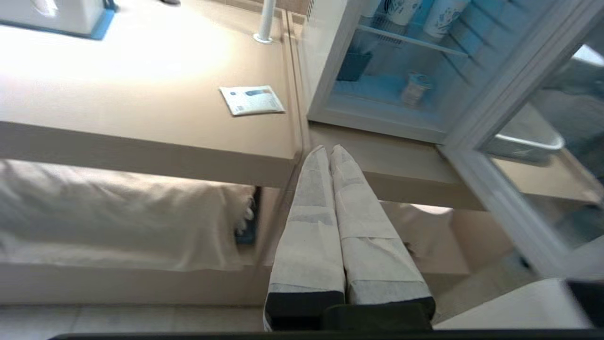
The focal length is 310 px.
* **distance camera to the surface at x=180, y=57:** 0.73 meters
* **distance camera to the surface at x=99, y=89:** 0.58 meters
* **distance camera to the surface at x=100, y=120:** 0.53 meters
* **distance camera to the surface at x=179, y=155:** 0.56 meters
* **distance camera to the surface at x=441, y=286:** 1.25 meters
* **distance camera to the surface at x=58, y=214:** 0.82 meters
